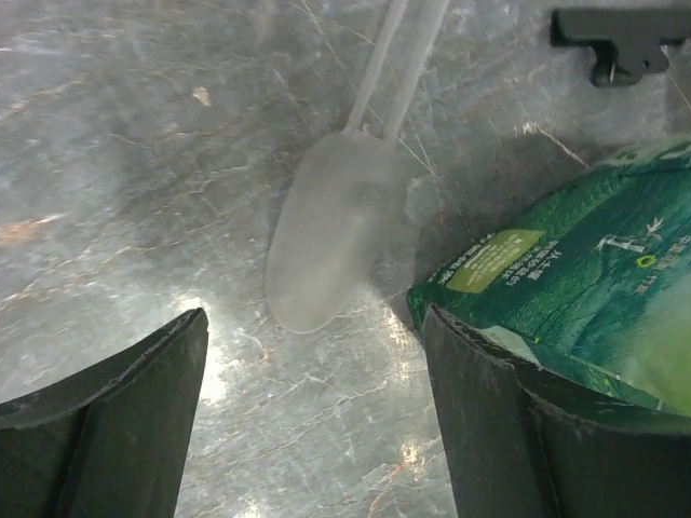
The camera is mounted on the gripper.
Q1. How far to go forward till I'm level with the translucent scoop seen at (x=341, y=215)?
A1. About 0.11 meters.

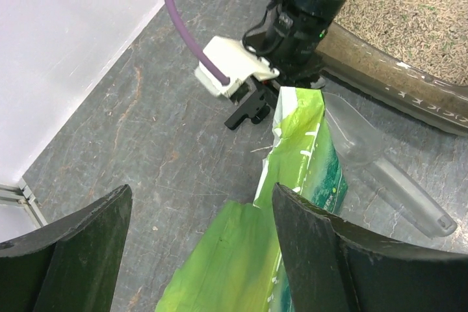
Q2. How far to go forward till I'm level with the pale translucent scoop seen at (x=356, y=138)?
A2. About 0.19 meters.

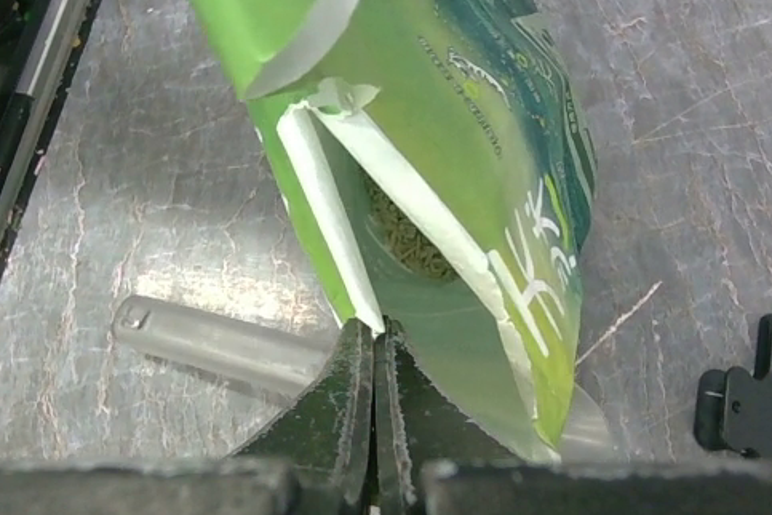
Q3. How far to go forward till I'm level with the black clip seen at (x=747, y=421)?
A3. About 0.05 meters.

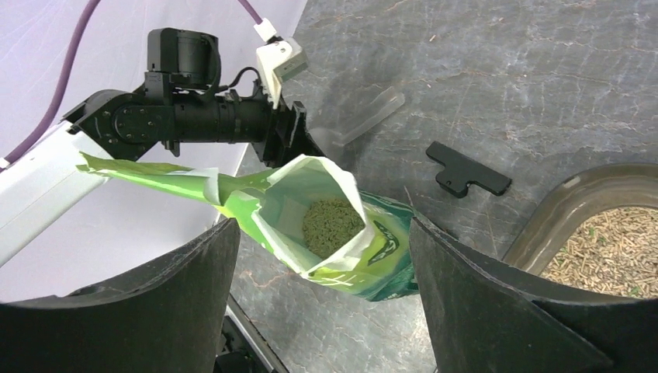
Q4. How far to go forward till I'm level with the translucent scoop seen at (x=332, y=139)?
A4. About 0.31 meters.

